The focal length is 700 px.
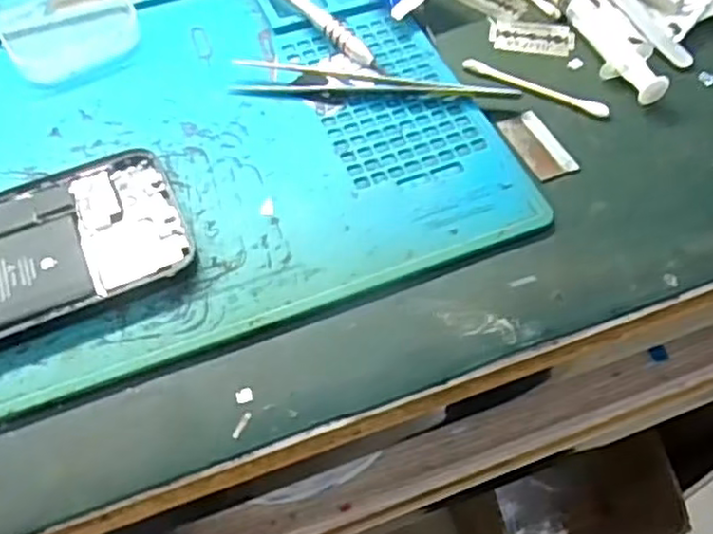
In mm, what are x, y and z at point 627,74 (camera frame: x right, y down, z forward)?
(127, -90, 330)

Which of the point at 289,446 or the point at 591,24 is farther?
the point at 591,24

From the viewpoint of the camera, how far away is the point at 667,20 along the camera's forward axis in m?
0.352

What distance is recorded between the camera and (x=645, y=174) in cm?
30.4

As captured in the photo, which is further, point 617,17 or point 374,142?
point 617,17

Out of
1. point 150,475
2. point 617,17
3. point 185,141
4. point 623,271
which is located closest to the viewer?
point 150,475

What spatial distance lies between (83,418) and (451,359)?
0.432ft

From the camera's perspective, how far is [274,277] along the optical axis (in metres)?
0.273

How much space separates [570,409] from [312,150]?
0.215m

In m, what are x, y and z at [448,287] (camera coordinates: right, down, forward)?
(0.036, 0.008, 0.273)

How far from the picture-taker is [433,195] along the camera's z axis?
0.296 m

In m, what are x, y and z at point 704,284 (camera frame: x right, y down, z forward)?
(0.136, 0.007, 0.274)

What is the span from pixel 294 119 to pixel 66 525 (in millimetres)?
189

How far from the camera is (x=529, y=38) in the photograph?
355 mm

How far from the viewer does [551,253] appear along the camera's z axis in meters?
0.279

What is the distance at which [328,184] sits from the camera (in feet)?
0.984

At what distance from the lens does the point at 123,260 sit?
272 mm

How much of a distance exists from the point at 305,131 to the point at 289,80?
0.117 ft

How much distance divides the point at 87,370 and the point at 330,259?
98 millimetres

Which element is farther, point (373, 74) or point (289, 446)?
point (373, 74)

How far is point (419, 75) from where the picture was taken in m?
0.337

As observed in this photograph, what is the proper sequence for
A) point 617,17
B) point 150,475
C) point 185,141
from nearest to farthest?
point 150,475
point 185,141
point 617,17

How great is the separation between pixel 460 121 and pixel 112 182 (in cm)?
15.5
